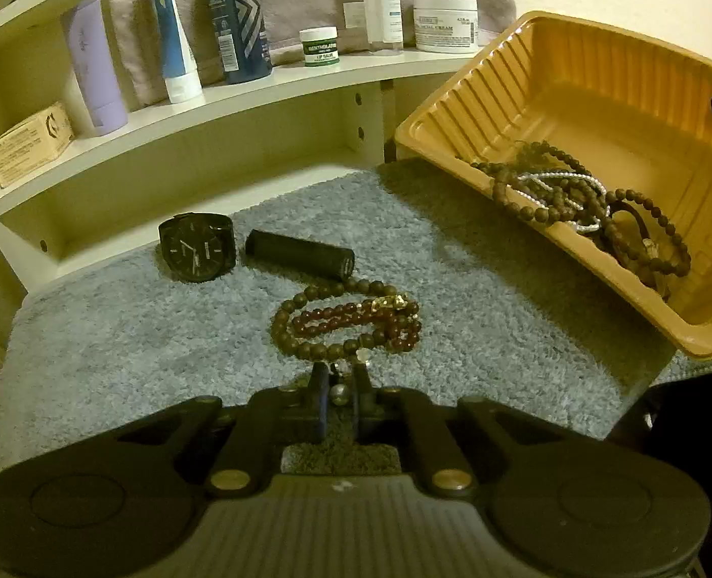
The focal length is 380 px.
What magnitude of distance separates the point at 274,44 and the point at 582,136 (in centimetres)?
27.7

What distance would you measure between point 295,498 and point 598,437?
147 mm

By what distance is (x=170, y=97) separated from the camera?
0.240 m

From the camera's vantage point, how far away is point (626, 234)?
19.4 centimetres

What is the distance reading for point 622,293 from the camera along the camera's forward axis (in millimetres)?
146

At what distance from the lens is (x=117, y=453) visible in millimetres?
60

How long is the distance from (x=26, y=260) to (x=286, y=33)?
0.983ft

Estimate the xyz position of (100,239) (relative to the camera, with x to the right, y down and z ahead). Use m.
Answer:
(-0.241, -0.046, 0.297)

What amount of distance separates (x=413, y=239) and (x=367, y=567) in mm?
218

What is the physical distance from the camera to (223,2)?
210 millimetres

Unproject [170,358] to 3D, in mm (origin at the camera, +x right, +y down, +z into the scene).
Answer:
(-101, 38, 186)

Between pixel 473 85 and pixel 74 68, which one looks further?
pixel 473 85

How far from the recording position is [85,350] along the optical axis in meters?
0.192

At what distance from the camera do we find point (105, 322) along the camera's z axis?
0.683 ft

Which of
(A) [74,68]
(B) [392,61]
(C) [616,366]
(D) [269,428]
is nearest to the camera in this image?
(D) [269,428]

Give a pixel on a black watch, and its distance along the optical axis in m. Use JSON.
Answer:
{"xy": [198, 253], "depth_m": 0.222}

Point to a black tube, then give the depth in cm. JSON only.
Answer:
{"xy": [299, 261], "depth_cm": 22.1}

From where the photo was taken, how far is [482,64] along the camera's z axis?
0.883ft

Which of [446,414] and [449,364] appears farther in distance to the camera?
[449,364]

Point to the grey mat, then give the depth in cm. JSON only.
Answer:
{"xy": [150, 344], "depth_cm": 19.4}
